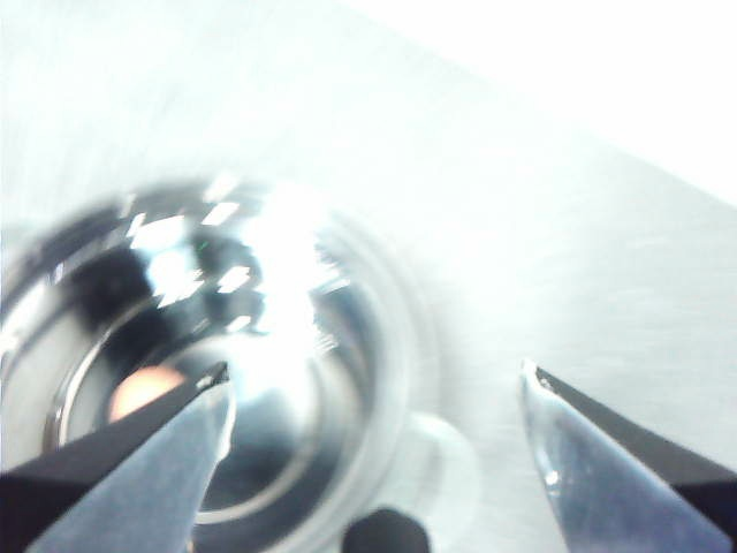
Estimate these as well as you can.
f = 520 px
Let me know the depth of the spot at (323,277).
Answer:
0.329 m.
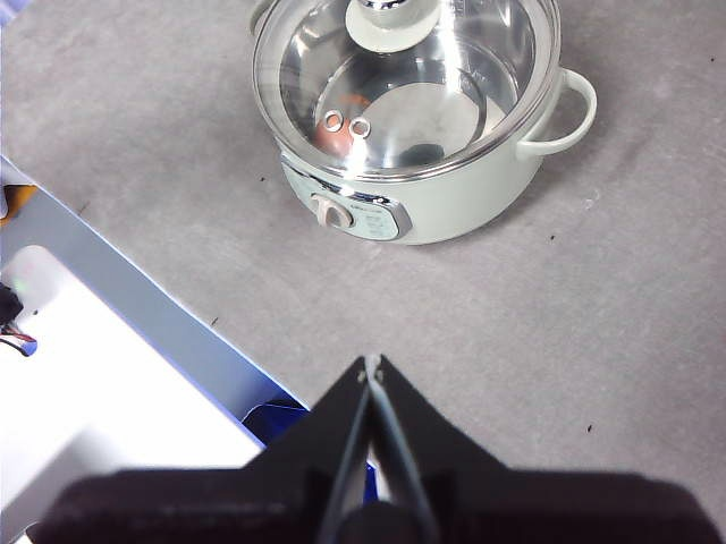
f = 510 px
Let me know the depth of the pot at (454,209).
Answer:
0.405 m.
